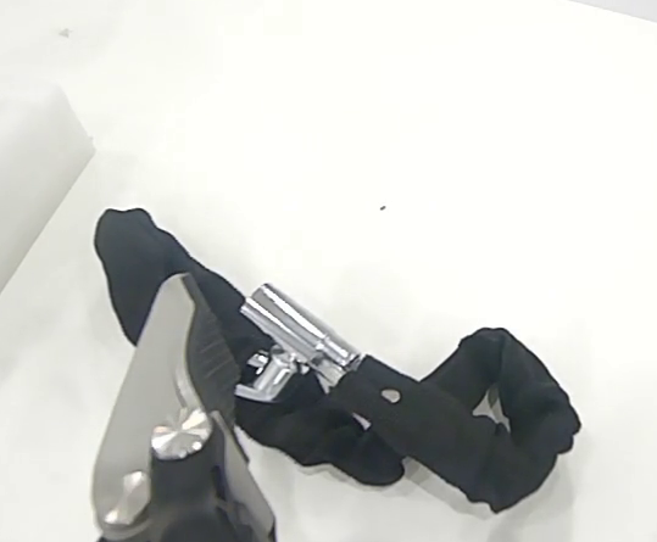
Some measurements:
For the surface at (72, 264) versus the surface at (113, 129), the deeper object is the surface at (113, 129).
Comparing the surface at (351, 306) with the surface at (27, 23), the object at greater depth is the surface at (27, 23).
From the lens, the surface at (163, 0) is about 17.3 inches away.
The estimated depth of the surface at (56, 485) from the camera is 10.2 inches.
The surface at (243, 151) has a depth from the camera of 14.0 inches.
